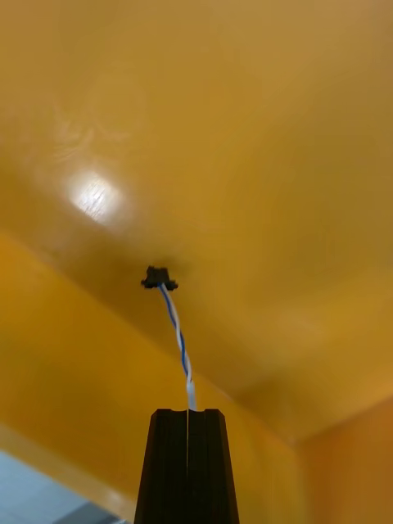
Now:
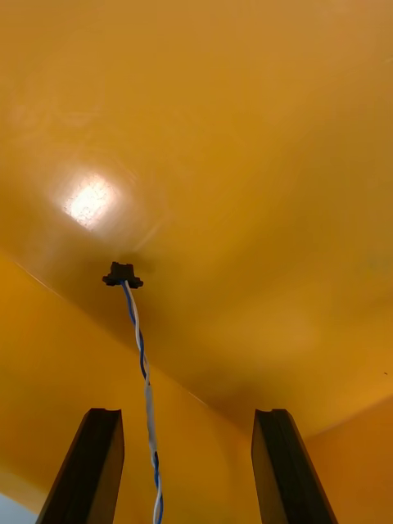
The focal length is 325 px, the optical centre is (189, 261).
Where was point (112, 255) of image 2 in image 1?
[144, 259]
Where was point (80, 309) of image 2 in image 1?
[112, 310]
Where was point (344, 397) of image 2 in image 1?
[361, 390]
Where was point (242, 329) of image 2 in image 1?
[265, 326]
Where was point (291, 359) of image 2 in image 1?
[311, 354]
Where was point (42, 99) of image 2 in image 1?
[83, 116]
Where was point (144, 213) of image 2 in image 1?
[176, 219]
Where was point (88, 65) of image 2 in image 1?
[128, 85]
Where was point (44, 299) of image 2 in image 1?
[79, 300]
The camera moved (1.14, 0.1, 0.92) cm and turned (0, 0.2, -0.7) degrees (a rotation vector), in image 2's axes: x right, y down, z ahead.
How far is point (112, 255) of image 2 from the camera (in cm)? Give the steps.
In image 1: (144, 259)
Lens distortion: small
Without the rotation = (144, 259) rotated by (0, -0.2, 0.7) degrees = (143, 258)
Shift in x = 143 - 112 = 31 px
Pixels from centre = 143 - 189 = -46 px
Depth = (focal length * move right - pixels from centre * move ahead) / shift = (325 * 1.14 - (-46) * 0.92) / 31 = (370.5 - (-42.32)) / 31 = 412.82 / 31 = 13.3 cm
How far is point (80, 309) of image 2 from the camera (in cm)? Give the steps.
In image 1: (112, 310)
Lens distortion: small
Without the rotation = (112, 310) rotated by (0, -0.2, 0.7) degrees = (110, 309)
Shift in x = 110 - 80 = 30 px
Pixels from centre = 110 - 189 = -79 px
Depth = (focal length * move right - pixels from centre * move ahead) / shift = (325 * 1.14 - (-79) * 0.92) / 30 = (370.5 - (-72.68)) / 30 = 443.18 / 30 = 14.8 cm
